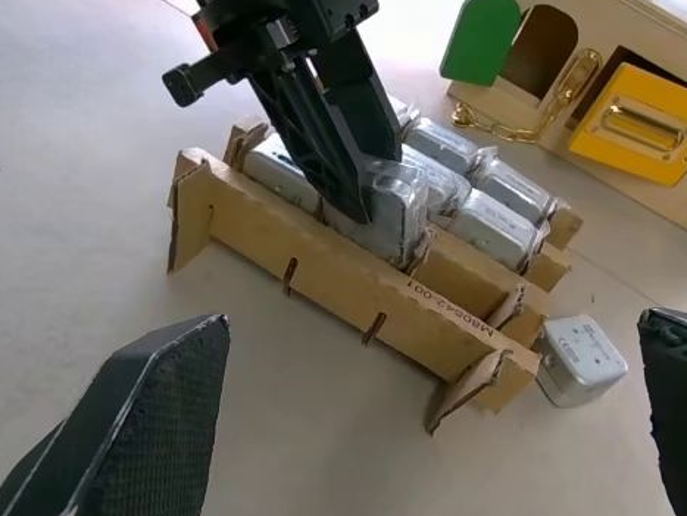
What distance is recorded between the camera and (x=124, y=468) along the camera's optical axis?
0.064 m

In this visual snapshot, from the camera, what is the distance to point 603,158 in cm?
41.9

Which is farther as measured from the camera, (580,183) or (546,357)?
(580,183)

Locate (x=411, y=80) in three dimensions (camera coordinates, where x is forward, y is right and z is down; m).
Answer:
(0.462, 0.054, -0.139)

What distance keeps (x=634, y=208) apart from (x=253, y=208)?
33.4 cm

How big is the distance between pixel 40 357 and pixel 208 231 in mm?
85

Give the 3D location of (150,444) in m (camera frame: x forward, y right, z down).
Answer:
(0.070, -0.023, 0.022)

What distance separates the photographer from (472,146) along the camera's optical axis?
32.4cm

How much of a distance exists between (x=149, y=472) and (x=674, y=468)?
73mm

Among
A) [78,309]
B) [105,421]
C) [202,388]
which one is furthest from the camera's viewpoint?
[78,309]

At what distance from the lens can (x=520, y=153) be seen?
44.4 cm

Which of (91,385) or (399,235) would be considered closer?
(91,385)

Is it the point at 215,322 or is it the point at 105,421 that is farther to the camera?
the point at 215,322

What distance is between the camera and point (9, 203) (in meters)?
0.262

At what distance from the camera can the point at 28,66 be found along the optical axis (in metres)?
0.329

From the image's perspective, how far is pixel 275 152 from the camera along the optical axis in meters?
0.258

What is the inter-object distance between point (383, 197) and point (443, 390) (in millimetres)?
95

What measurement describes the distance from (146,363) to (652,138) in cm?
42.5

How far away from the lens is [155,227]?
0.280m

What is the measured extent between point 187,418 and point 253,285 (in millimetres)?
192

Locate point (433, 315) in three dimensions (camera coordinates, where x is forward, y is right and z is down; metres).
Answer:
(0.247, 0.038, 0.025)

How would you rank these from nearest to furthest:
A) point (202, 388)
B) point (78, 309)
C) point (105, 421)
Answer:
point (105, 421) → point (202, 388) → point (78, 309)

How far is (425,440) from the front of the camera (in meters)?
0.245
